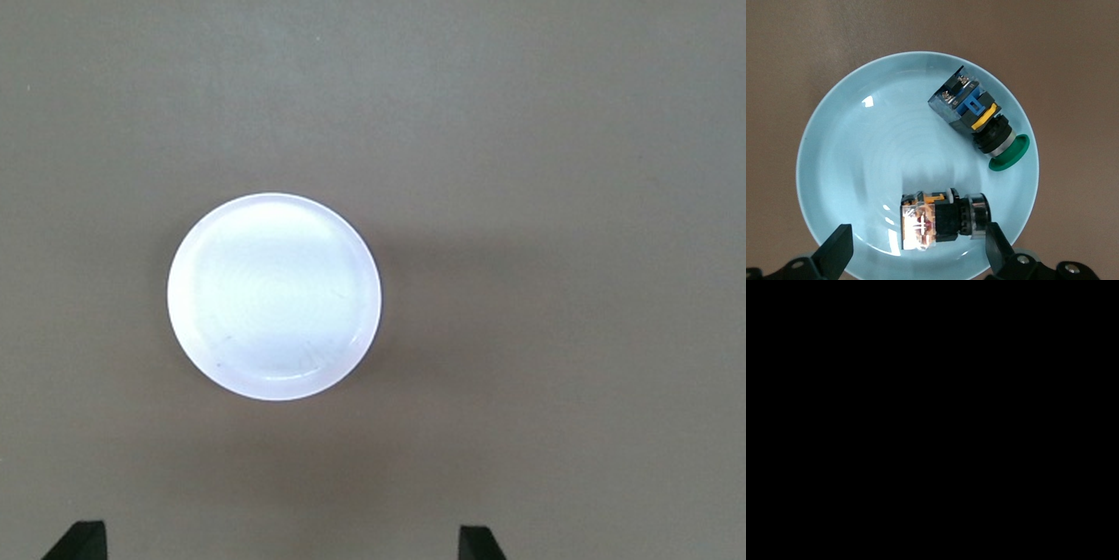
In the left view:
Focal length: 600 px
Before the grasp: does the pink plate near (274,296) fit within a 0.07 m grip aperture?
no
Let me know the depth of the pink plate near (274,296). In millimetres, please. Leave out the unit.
532
